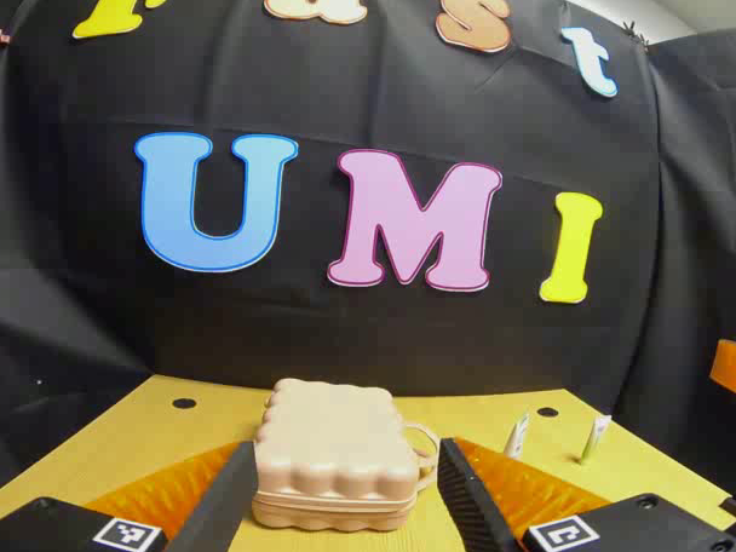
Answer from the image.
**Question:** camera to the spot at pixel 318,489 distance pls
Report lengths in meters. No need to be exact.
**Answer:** 0.40

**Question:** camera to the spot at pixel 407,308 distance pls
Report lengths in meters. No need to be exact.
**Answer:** 0.84

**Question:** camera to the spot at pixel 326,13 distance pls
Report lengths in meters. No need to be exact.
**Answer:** 0.69

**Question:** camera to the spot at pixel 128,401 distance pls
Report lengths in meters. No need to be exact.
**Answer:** 0.69

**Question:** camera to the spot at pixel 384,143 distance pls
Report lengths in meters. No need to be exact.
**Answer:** 0.75

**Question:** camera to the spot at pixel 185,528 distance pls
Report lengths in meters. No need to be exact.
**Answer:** 0.08

